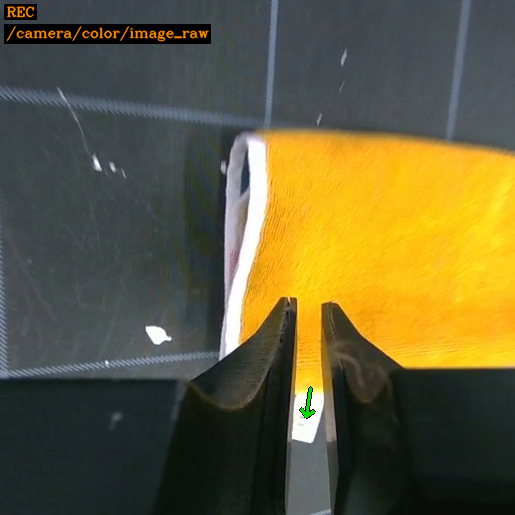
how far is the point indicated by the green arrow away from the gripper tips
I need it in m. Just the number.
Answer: 0.092
